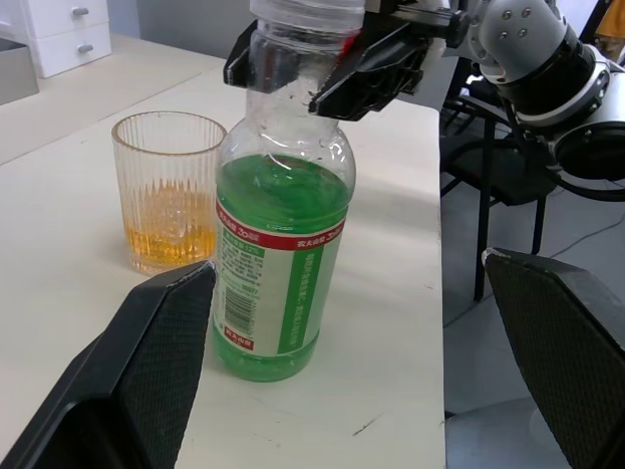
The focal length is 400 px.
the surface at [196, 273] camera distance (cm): 9
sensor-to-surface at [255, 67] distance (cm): 14
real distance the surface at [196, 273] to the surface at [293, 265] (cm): 9
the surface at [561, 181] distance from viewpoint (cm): 31
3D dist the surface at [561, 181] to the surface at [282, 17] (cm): 28
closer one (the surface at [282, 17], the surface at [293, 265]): surface at [282, 17]
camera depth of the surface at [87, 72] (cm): 55
